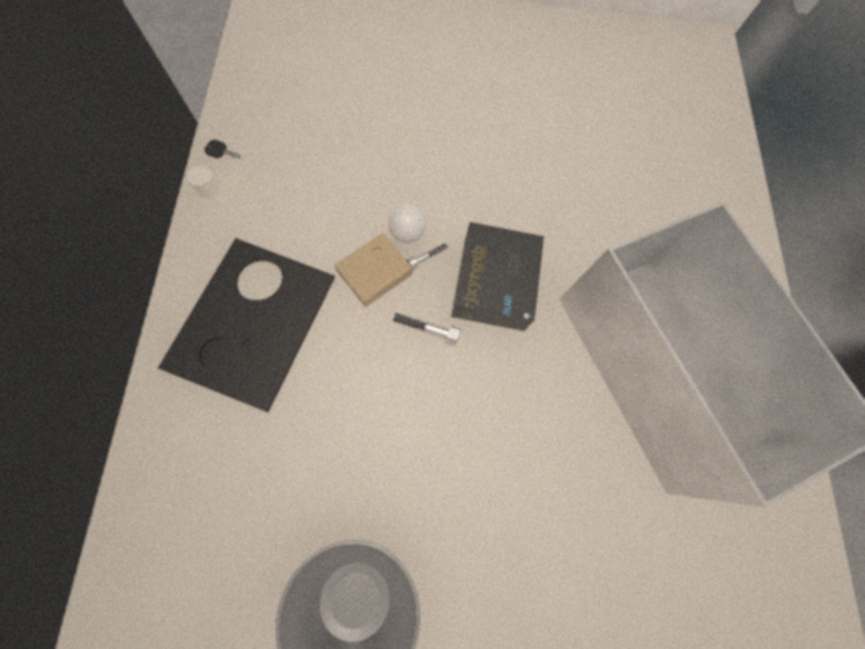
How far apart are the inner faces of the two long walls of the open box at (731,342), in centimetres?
12.1 centimeters.
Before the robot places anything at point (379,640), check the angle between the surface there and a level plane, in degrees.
44 degrees.
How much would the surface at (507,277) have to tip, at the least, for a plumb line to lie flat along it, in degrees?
90 degrees.
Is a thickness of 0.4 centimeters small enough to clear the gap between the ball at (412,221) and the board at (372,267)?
Yes.
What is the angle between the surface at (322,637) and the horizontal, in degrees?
43 degrees.
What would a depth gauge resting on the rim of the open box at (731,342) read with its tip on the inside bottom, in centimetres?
12.1 centimeters.
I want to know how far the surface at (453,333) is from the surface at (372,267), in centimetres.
11.4 centimeters.
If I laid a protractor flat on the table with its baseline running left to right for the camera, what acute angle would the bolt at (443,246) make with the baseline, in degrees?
31 degrees.
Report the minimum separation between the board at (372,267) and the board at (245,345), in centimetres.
0.5 centimeters.
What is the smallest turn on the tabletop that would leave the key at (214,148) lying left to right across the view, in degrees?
19 degrees.
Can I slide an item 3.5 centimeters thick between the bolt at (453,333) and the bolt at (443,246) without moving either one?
Yes.
